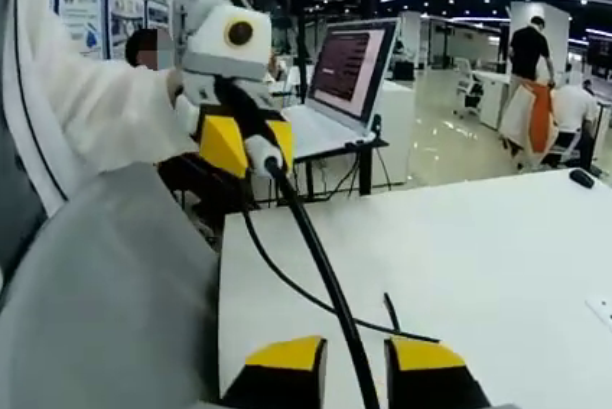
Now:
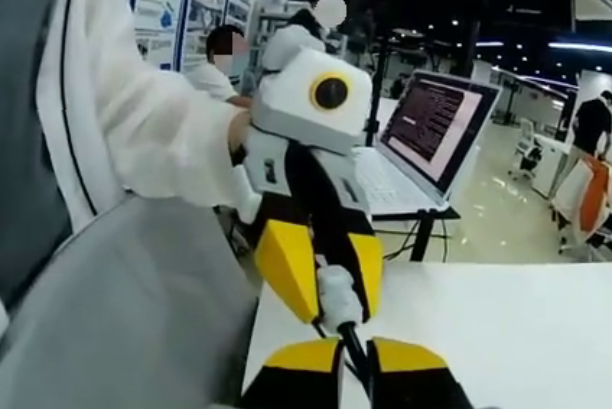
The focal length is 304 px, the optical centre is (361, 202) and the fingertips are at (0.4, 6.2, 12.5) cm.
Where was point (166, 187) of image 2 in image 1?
[123, 153]
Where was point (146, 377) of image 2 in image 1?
[131, 339]
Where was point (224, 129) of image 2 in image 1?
[163, 82]
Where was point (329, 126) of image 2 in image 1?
[243, 59]
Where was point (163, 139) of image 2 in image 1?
[114, 114]
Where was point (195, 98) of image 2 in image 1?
[135, 72]
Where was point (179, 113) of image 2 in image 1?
[125, 87]
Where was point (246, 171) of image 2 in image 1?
[185, 96]
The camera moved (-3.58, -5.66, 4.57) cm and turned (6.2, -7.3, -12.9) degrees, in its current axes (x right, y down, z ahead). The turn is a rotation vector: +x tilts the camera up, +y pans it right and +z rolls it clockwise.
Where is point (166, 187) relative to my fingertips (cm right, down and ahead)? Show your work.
Match in image 1: (123, 153)
Lens distortion: too large to triangulate
Depth ~ 26.3 cm
Right of the camera ~ -19.7 cm
Down from the camera ~ -1.6 cm
From the fingertips = (right, down, depth) - fingertips = (-19.7, -1.6, 26.3) - (0.4, 6.2, 12.5) = (-20.1, -7.8, 13.8) cm
Between the fingers? no
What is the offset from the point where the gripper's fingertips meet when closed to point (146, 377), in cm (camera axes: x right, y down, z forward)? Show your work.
Match in image 1: (131, 339)
Lens distortion: too large to triangulate
Depth ~ 20.9 cm
Right of the camera ~ -21.5 cm
Down from the camera ~ 17.5 cm
From the fingertips = (right, down, depth) - fingertips = (-21.5, 17.5, 20.9) - (0.4, 6.2, 12.5) = (-21.9, 11.3, 8.4) cm
Between the fingers? no
